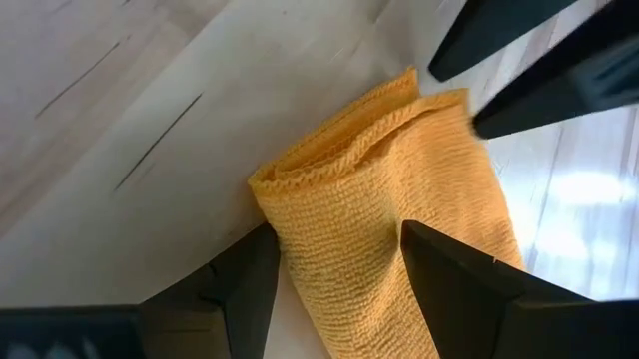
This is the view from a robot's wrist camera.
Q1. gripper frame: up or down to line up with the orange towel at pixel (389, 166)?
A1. up

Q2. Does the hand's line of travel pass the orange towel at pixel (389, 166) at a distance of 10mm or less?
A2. no

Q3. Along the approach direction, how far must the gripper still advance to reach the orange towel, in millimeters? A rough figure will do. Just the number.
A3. 9

